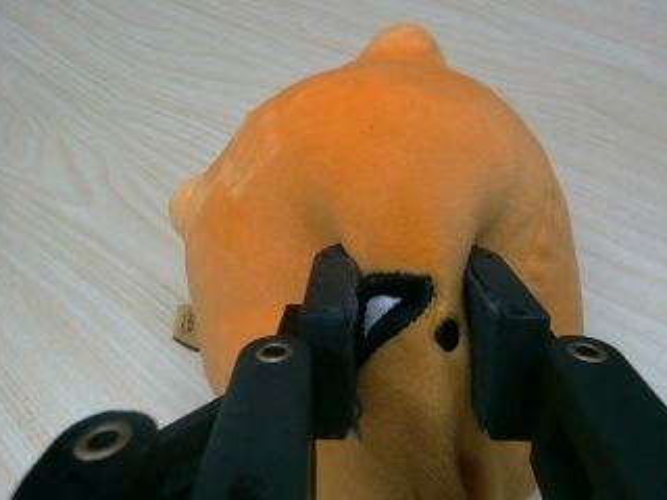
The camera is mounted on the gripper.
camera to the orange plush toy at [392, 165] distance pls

8.9 cm.

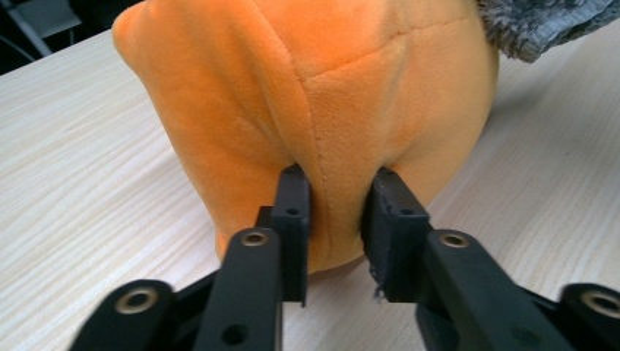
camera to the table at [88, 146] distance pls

21.4 cm.

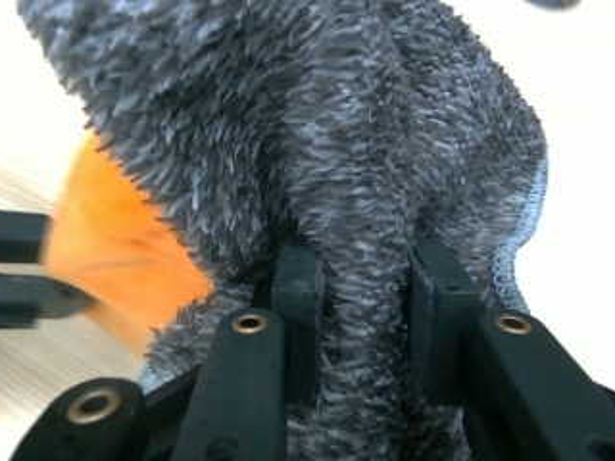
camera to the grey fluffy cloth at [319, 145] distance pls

8.0 cm.

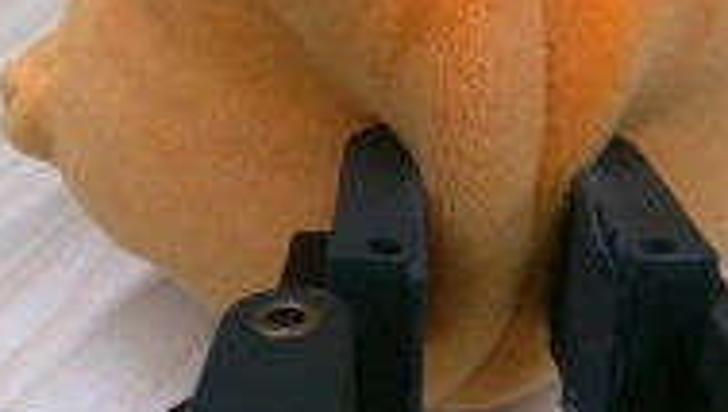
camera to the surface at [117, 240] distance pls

13.7 cm.

